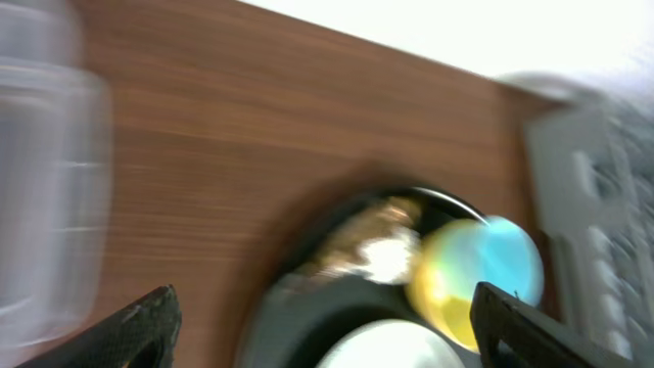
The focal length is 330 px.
1. What left-right shift would put the TCP in line with the black tray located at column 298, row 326? Reply in plain English.
The horizontal offset in the image from the tool tip to the black tray is 2.5 centimeters to the left.
2. In the camera's picture, would you move the gripper up or down to point at the black tray? Reply in plain English.
For pointing at the black tray, the required shift in the wrist image is down.
3. Distance from the jaw tips to the black tray along the approach axis? Reply in plain English.
Along the tool axis, the black tray sits beyond the tool tip by 13.2 centimeters.
